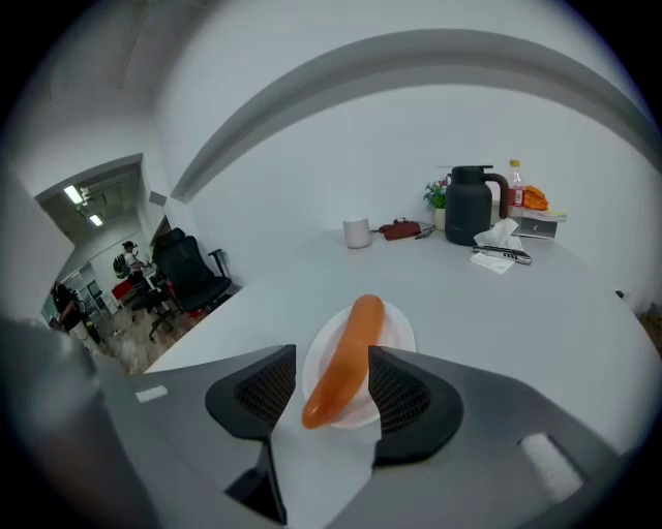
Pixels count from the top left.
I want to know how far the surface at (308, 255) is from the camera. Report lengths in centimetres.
Around 52.9 cm.

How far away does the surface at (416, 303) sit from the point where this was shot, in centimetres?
Looks like 23.6 cm.

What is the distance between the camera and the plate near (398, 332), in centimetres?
I'd say 18.8 cm.

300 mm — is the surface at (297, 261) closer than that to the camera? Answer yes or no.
No

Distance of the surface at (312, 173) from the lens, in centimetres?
Somewhere near 66.2 cm.

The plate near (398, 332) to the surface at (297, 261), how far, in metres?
Around 0.382 m.

